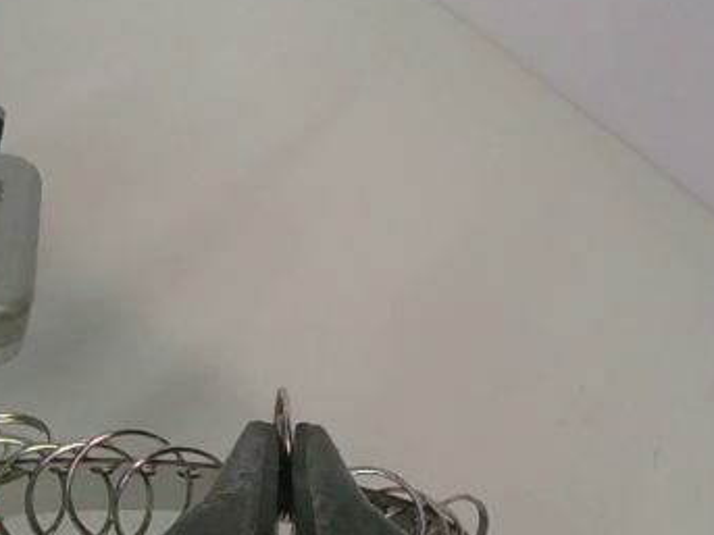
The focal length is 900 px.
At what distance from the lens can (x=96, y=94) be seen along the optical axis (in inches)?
19.19

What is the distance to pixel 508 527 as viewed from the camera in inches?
17.06

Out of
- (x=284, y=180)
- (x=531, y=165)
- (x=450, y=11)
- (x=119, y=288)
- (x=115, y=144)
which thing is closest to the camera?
(x=119, y=288)

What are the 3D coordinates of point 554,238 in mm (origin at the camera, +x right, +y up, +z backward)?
(126, 18, -590)

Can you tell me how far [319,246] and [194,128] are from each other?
98 millimetres

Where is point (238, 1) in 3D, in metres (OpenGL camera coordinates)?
(-0.079, 0.173, -0.596)

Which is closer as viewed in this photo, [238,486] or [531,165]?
[238,486]

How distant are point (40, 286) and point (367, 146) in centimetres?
23.6

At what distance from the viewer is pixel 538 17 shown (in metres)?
0.69

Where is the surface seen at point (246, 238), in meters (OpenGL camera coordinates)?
(-0.059, 0.015, -0.472)

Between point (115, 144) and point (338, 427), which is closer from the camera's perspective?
point (338, 427)

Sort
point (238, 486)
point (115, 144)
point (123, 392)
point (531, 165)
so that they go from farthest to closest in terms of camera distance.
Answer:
point (531, 165), point (115, 144), point (123, 392), point (238, 486)

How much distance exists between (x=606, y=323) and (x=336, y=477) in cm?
47.3

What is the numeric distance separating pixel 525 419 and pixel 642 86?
31.6cm

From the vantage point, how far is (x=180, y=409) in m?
0.39

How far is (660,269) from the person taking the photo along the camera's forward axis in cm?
62.1

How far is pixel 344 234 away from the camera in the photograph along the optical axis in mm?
507

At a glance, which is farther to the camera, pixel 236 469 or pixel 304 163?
pixel 304 163

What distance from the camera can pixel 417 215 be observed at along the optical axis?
0.54 metres

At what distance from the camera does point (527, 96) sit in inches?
26.72

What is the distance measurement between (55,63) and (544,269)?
312mm

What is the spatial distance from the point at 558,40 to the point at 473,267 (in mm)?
241

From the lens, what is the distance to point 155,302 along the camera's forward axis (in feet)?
1.38
